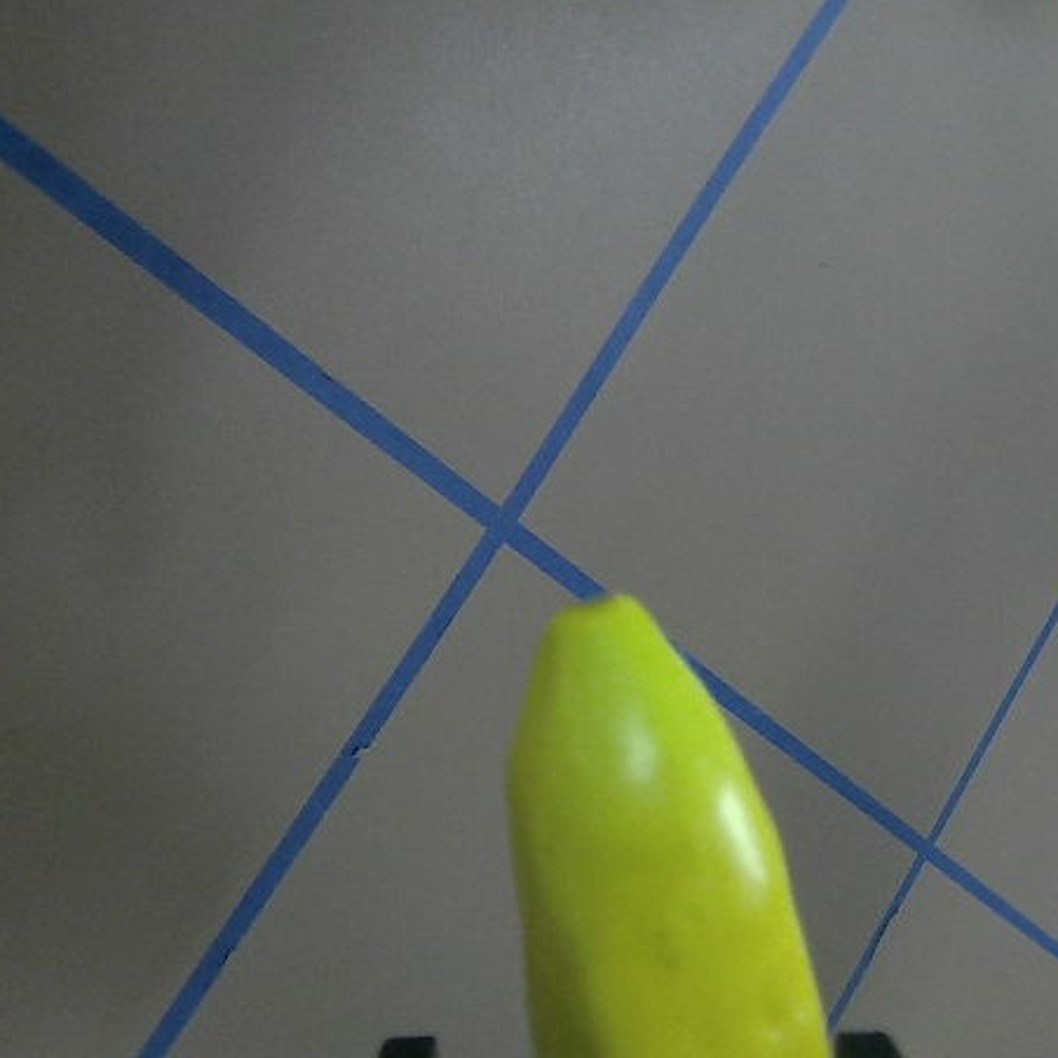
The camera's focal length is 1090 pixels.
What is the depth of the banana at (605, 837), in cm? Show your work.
Physical span ≈ 4.3 cm
Edge pixels: (515, 847), (771, 821)
Apparent span = √((771 − 515)² + (847 − 821)²) = 257 px
Depth = focal length × physical span / apparent span = 1090 × 4.3 / 257 = 18.2 cm
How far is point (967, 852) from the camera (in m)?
0.69
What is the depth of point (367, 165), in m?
0.37
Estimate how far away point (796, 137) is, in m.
0.48
